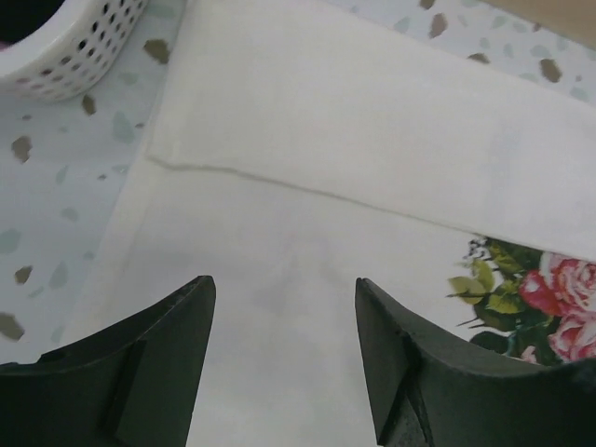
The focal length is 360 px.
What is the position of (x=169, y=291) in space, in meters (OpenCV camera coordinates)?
(-0.089, 0.043, 0.240)

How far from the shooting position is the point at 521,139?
0.276 metres

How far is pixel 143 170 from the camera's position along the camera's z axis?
241 millimetres

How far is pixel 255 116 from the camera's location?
0.826 feet

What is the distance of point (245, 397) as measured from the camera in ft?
0.796

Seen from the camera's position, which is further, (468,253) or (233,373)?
(468,253)

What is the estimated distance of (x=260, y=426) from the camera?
24.3cm

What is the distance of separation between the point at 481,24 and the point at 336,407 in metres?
0.304

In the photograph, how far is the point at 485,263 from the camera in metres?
0.268

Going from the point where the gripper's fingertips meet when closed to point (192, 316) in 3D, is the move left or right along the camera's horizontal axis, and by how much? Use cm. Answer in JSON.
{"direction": "left", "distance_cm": 2.8}

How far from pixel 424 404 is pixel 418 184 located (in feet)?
0.705

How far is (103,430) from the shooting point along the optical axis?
0.066 metres

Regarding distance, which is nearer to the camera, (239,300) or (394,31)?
(239,300)

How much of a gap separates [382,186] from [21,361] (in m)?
0.263

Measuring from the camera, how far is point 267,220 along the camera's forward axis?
0.249m

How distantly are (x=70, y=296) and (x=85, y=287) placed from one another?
0.035 ft

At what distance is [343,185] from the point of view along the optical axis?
25.7 centimetres

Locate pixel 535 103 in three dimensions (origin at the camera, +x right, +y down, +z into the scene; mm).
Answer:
(179, -95, 278)

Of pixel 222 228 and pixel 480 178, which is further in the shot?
pixel 480 178

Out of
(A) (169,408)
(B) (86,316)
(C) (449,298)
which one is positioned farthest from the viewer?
(C) (449,298)

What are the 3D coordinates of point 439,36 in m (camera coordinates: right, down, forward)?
(0.102, -0.143, 0.271)

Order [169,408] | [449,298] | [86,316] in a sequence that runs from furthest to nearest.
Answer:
[449,298] > [86,316] > [169,408]

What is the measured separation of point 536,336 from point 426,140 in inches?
6.67

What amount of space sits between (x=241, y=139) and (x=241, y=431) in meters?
0.198

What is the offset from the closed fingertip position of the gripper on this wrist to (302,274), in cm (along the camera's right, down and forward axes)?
(0.7, 0.8, 10.3)

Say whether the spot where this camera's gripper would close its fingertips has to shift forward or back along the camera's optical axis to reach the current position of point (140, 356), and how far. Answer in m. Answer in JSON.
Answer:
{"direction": "back", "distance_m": 0.069}

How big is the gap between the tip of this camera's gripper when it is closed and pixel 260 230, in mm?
105
